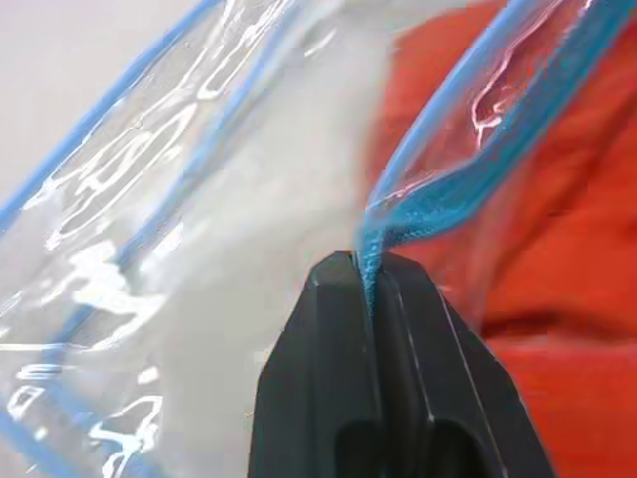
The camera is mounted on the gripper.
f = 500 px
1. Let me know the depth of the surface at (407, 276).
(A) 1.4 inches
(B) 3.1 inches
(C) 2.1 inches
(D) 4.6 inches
(B) 3.1 inches
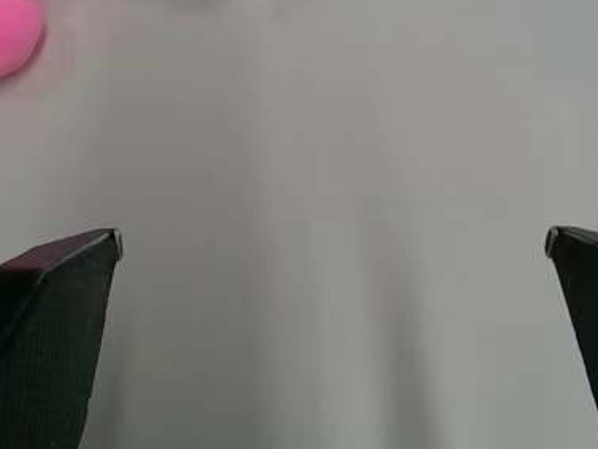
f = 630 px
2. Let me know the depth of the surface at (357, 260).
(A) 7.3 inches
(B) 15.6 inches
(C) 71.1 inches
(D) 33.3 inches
(A) 7.3 inches
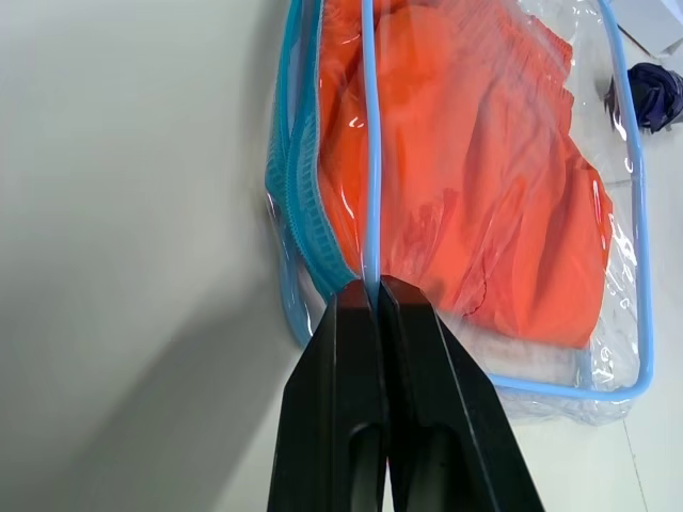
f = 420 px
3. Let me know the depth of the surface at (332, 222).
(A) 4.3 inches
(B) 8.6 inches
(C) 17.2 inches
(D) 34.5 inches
(A) 4.3 inches
